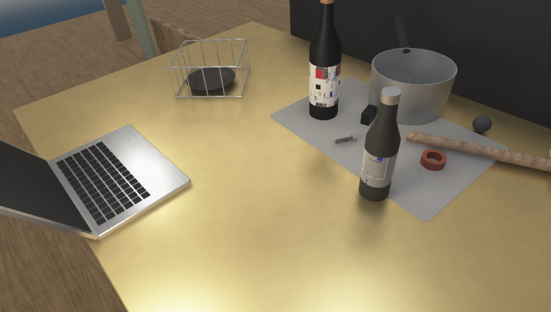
[request] What's the camera depth reading for the bottle located at (381,149)? Round it.
[reply] 24 inches
[request] In terms of depth, which comes first from the camera: pixel (108,220) or the pot located at (415,71)?
[reply] pixel (108,220)
[request] Depth reading at the plate located at (210,78)? Round it.
[reply] 44 inches
[request] Order the bolt located at (346,139) and pixel (300,86) by distance to the camera: which is closest?
[reply] the bolt located at (346,139)
[request] Work out how far the bottle located at (381,149) is from the bolt located at (346,139). Round it.
[reply] 9 inches
[request] what depth is pixel (83,168) at
Round it.
[reply] 31 inches
[request] What's farther from the viewpoint: pixel (94,202) or pixel (391,121)?
[reply] pixel (94,202)
[request] How far does the camera sit from pixel (67,96)? Round it.
[reply] 43 inches
